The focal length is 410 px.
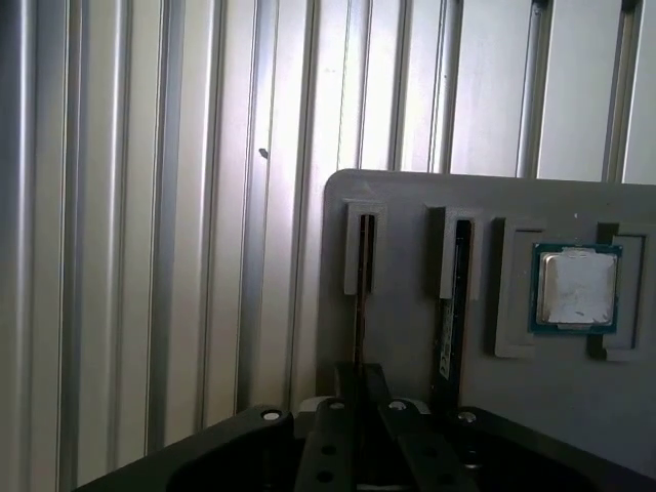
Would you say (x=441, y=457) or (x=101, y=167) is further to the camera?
(x=101, y=167)

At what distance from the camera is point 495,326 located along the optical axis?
0.564 feet

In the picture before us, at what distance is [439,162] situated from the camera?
6.91 inches

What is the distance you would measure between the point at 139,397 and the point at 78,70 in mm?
144

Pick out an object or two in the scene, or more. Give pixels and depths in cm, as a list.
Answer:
- ram (359, 309): 17.1 cm
- grey holder (410, 196): 16.9 cm
- silver processor chip (576, 288): 16.2 cm

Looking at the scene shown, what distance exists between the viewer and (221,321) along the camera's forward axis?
17.7 centimetres

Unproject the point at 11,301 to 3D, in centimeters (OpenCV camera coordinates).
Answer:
(-13.8, 2.2, 17.5)

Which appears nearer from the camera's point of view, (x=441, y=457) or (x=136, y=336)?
(x=441, y=457)

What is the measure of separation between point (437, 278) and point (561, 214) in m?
0.06

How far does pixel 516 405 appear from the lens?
17.7 cm

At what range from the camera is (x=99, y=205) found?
173 millimetres

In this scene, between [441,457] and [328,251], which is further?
[328,251]

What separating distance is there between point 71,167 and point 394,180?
138 mm

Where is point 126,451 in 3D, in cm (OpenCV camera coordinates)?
(-9.1, 9.0, 18.0)

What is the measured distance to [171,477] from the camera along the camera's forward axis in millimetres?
81

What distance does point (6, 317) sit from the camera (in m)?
0.17

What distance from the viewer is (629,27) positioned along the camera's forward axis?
17.5 centimetres

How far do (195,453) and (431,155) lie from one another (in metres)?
0.14
